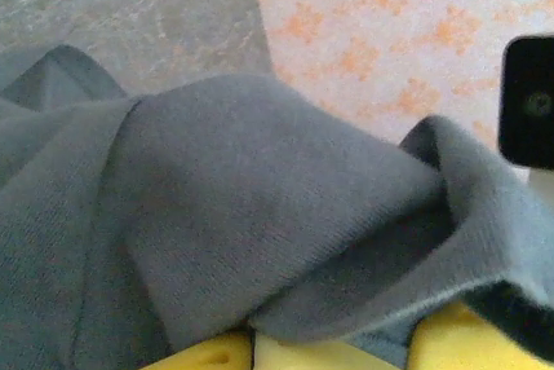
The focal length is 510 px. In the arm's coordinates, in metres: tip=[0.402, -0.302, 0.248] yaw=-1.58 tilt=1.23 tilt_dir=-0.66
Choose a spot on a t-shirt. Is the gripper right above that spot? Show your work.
T-shirt: at (226, 192)
Going straight down, the gripper lands at: (161, 346)
Gap right in the picture ~ -0.016 m (as if seen from straight overhead; perspective puts the point's pixel right of the landing spot)
Gap up in the picture ~ 0.024 m
Picture right, in the arm's axes = (cos(yaw), sin(yaw)) = (cos(-1.58), sin(-1.58)) = (-0.009, -1.000)
Picture up, in the arm's axes = (-sin(yaw), cos(yaw)) = (1.000, -0.009)
Move = gap right * picture right + gap up * picture up = -0.016 * (-0.009, -1.000) + 0.024 * (1.000, -0.009) = (0.024, 0.016) m
Goal = tip + move = (0.402, -0.302) + (0.024, 0.016) = (0.426, -0.286) m
Length of the move = sqrt(0.024**2 + 0.016**2) = 0.029 m
Lined up (within 0.02 m)? 0.029 >= 0.02, so no
